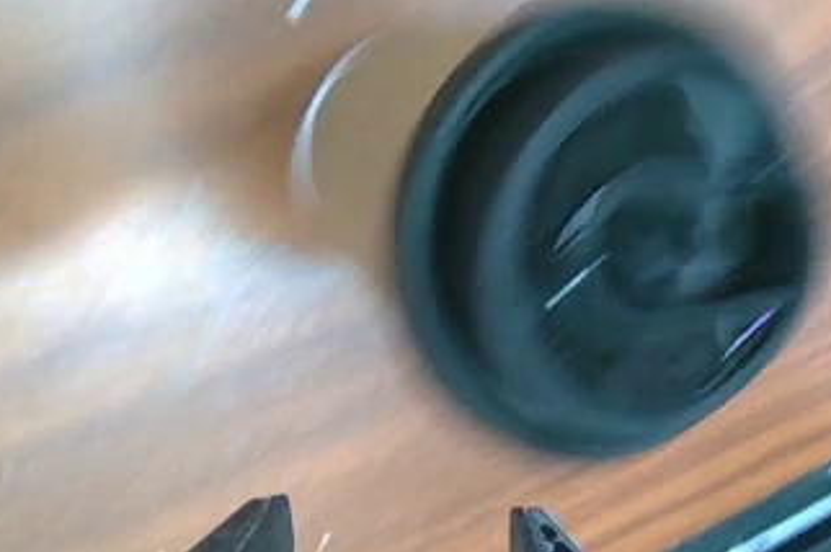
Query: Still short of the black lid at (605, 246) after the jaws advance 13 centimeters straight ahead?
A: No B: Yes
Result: A
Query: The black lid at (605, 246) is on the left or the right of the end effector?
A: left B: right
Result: B
